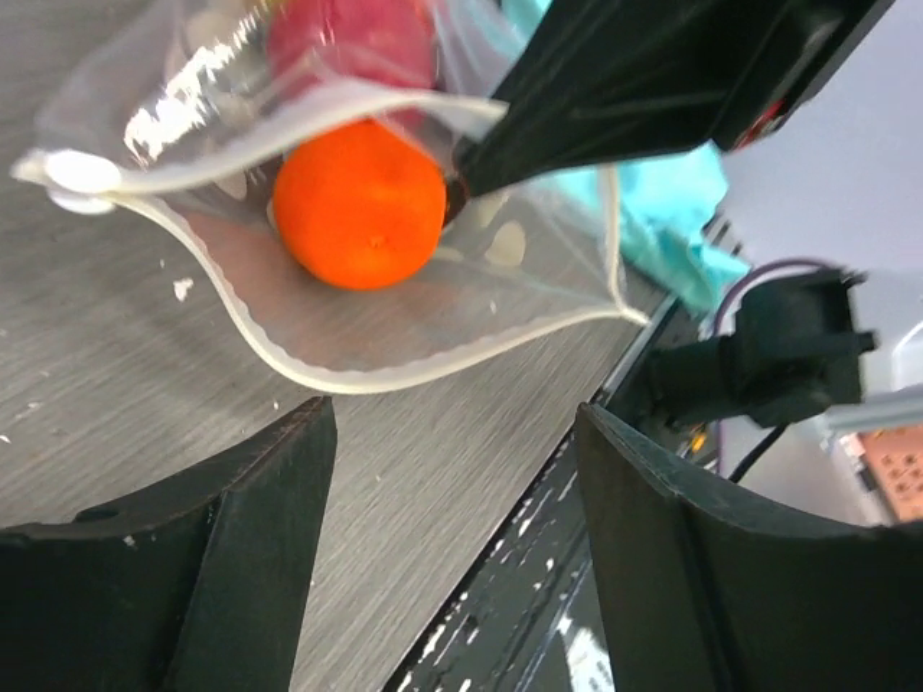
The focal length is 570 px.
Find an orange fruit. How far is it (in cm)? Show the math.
Position in the image: (356, 195)
Endpoints: (288, 160), (430, 255)
Span in pixels = √((430 - 288)² + (255 - 160)²) = 171 px
Real span ≈ 7.2 cm
Depth = focal length × real span / span in pixels = 570 × 7.2 / 171 = 24.0 cm
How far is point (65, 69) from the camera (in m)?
0.23
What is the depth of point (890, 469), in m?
0.72
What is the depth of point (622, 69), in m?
0.15
